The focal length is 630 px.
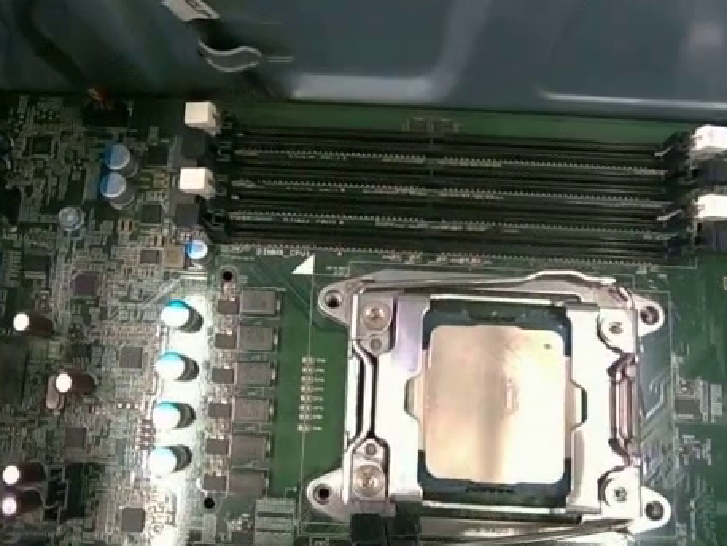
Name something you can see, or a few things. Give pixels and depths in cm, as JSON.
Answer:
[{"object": "cpu cover", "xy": [384, 387], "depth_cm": 17.7}, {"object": "thin lever", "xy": [520, 538], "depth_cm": 17.4}, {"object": "green board", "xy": [268, 387], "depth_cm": 18.1}]

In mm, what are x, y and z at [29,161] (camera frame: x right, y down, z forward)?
(-104, -35, 194)

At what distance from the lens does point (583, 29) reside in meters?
0.16

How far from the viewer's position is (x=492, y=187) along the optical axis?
19.5 cm

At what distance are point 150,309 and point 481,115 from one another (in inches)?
4.61

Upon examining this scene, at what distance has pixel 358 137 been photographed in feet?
0.64

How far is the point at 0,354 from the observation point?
0.17 meters

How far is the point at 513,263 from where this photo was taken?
191mm

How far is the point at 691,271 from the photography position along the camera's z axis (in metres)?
0.19

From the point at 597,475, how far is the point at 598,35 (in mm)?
117

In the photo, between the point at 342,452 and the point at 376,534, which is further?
the point at 342,452

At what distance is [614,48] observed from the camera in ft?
0.56

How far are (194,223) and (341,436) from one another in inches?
2.86

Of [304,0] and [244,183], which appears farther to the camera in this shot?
[244,183]

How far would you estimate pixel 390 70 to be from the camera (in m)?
0.19

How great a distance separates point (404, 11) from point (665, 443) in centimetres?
14.0

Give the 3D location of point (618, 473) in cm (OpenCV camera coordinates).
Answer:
(7.0, 5.6, 17.4)
